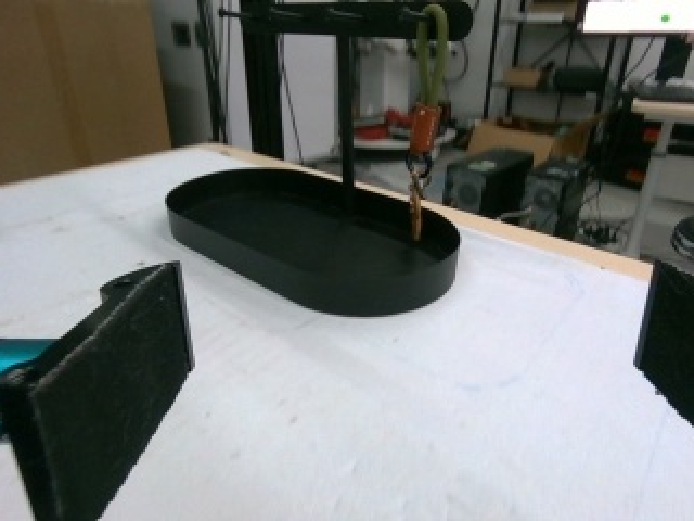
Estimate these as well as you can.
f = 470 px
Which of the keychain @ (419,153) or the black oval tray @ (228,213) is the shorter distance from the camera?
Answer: The keychain
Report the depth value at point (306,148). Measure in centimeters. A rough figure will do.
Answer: Approx. 247 cm
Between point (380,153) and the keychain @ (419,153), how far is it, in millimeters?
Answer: Approx. 2766 mm
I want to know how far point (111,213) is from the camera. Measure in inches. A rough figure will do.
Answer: Approx. 20 in
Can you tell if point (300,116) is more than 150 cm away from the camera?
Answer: Yes
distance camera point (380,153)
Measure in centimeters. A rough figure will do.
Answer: Approx. 303 cm
